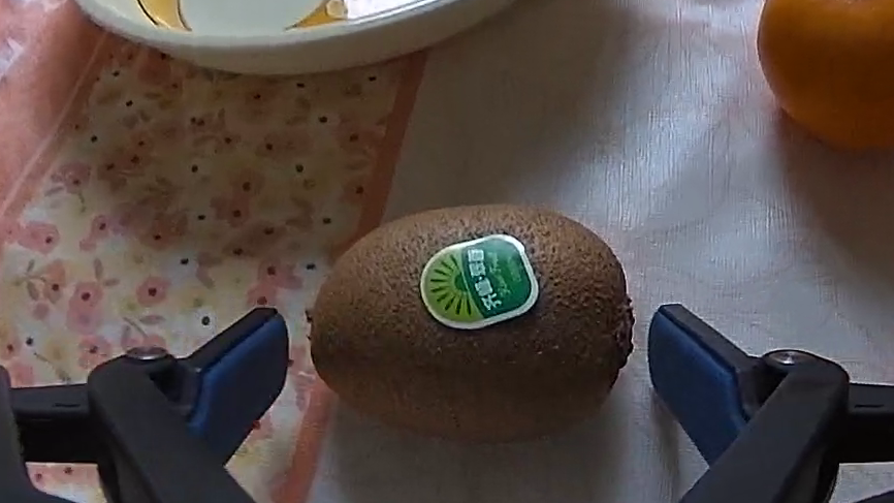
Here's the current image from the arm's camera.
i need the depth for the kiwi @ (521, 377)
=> It's roughly 13 centimetres from the lens.
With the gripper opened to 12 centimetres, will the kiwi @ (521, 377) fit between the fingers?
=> yes
